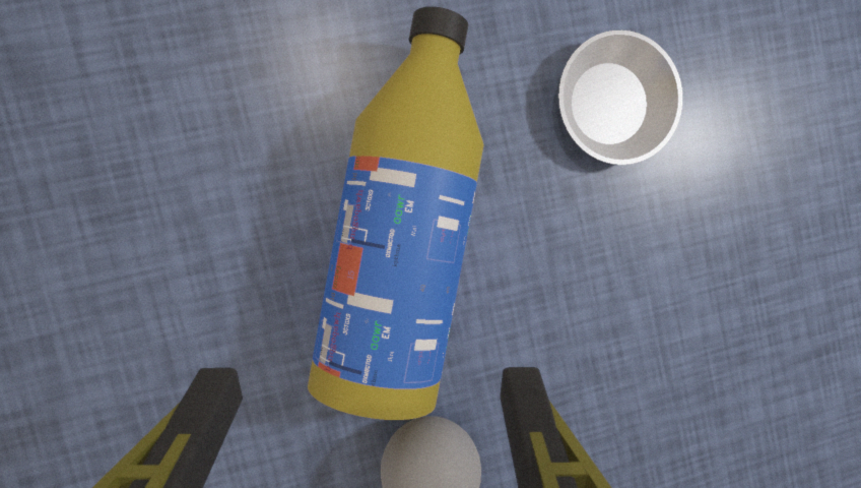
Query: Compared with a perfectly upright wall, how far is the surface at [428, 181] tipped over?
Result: 81 degrees.
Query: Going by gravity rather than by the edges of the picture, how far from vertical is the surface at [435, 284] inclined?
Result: 59 degrees.
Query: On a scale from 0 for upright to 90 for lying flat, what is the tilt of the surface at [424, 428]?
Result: 13 degrees.
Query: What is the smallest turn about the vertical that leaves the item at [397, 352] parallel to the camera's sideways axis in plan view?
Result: 79 degrees.
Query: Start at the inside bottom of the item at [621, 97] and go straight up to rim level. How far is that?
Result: 1.5 centimeters.
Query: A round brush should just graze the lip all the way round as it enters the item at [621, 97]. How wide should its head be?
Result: 7.5 centimeters.
